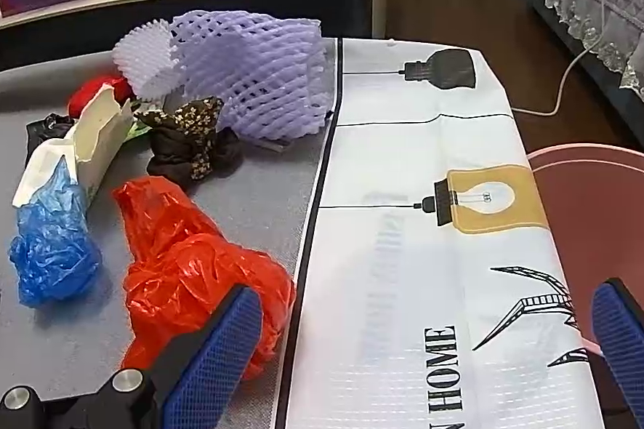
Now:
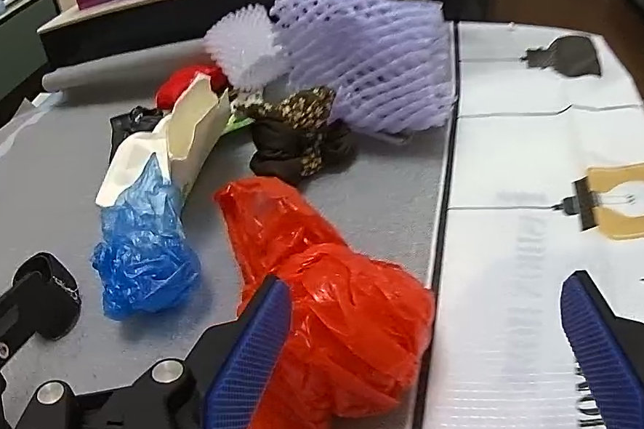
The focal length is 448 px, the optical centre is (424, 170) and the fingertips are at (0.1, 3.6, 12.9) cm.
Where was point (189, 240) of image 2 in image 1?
[92, 234]
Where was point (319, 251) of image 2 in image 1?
[196, 239]
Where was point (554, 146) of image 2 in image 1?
[422, 151]
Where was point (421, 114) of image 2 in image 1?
[297, 123]
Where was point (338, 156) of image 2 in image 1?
[225, 161]
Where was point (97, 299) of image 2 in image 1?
[13, 290]
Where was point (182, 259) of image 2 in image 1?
[85, 250]
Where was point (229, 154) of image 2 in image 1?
[131, 159]
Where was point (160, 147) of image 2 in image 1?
[69, 151]
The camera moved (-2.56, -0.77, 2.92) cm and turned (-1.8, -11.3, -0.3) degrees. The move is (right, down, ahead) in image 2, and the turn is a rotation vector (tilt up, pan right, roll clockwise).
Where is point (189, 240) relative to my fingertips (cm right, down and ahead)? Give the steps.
In image 1: (92, 234)
Lens distortion: too large to triangulate
Depth ≈ 25.1 cm
Right of the camera ≈ -14.8 cm
Down from the camera ≈ 4.4 cm
From the fingertips = (right, down, depth) - fingertips = (-14.8, 4.4, 25.1) - (0.1, 3.6, 12.9) = (-14.9, 0.8, 12.2) cm
Would closing now pinch that exact spot? no
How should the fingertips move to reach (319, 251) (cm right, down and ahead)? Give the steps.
In image 1: (196, 239)
Lens distortion: too large to triangulate
Depth ≈ 17.0 cm
Right of the camera ≈ -4.1 cm
Down from the camera ≈ 3.2 cm
From the fingertips = (right, down, depth) - fingertips = (-4.1, 3.2, 17.0) - (0.1, 3.6, 12.9) = (-4.2, -0.4, 4.1) cm
Would closing now pinch that exact spot? no
